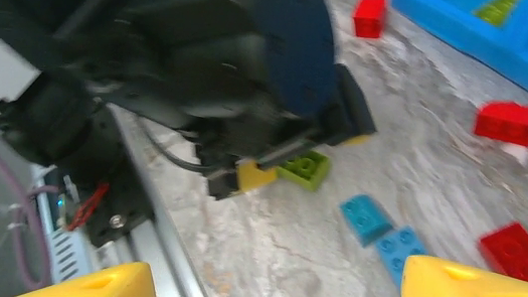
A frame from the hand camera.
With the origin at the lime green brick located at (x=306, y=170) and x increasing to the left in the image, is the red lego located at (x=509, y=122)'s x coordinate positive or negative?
Negative.
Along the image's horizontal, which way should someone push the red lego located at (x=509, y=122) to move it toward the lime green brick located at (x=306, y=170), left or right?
Left.
